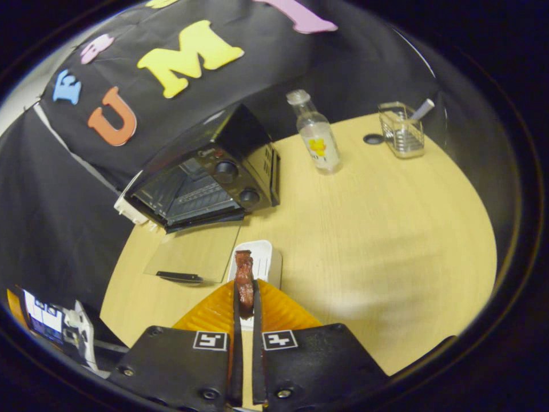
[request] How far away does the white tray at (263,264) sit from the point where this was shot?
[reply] 25.5 centimetres, roughly.
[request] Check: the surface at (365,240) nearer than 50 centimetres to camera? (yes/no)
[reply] Yes.
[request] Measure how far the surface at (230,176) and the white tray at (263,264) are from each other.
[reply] They're about 16.2 centimetres apart.
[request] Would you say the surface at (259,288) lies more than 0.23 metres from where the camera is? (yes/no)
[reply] No.
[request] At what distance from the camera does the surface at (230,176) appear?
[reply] It's 28.5 centimetres away.
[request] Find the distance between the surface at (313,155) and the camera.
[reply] The depth is 34.9 centimetres.
